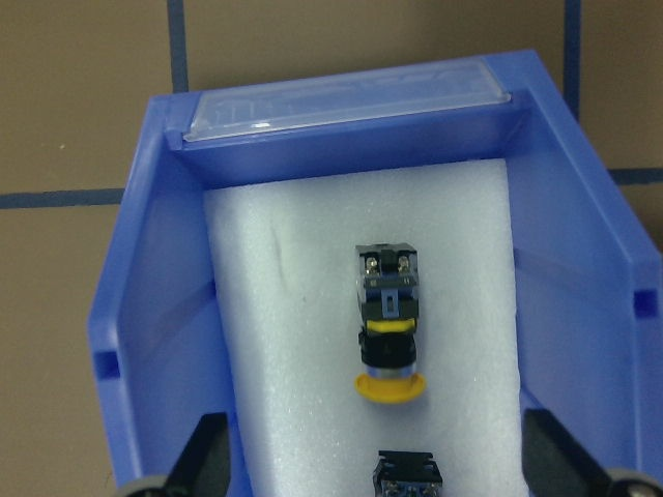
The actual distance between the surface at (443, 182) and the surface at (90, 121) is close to 21.9 cm.
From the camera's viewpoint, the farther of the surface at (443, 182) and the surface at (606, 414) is the surface at (443, 182).
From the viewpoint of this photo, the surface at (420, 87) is 23.7 cm away.
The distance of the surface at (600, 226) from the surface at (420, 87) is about 10.8 cm.
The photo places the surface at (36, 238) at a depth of 30.9 cm.
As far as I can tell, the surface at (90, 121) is 29.8 cm from the camera.
